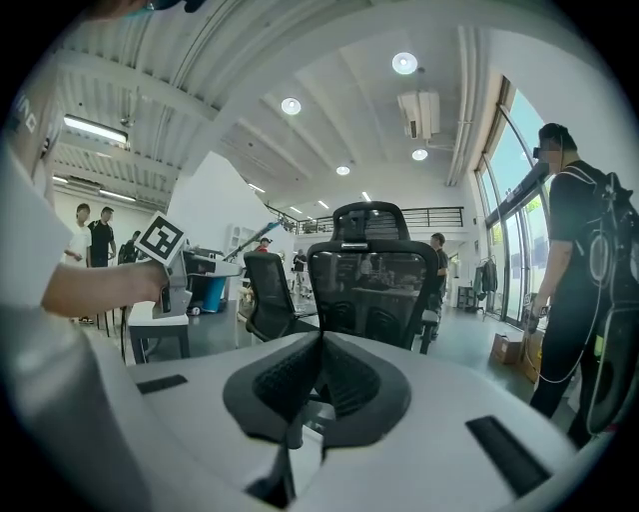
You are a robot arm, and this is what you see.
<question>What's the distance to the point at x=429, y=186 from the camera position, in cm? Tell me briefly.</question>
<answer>The range from the camera to the point at x=429, y=186 is 464.5 cm.</answer>
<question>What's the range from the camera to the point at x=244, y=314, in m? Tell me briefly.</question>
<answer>The z-distance from the camera to the point at x=244, y=314 is 1.279 m.</answer>
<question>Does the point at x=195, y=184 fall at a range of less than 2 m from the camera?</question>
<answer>No</answer>
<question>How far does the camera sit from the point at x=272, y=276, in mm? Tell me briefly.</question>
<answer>The z-distance from the camera to the point at x=272, y=276 is 834 mm.</answer>
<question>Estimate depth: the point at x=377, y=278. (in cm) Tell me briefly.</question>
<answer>The point at x=377, y=278 is at a depth of 51.3 cm.</answer>
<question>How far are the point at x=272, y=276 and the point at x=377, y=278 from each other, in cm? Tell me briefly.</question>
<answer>From the point at x=272, y=276 to the point at x=377, y=278 it is 58.2 cm.</answer>
